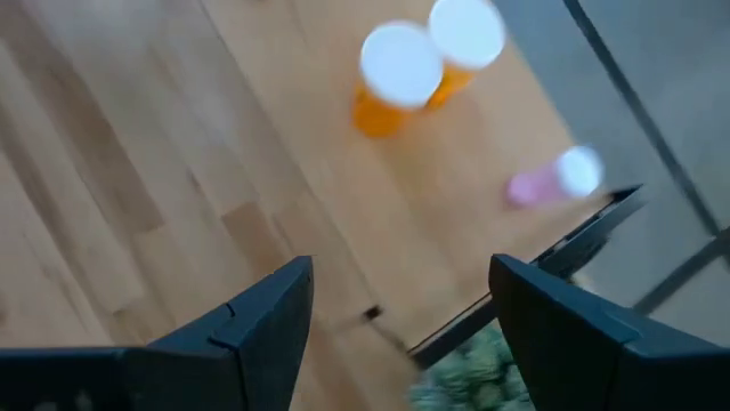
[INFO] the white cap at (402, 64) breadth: 4.5 centimetres.
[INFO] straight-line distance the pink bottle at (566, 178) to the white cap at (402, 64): 12.2 centimetres.
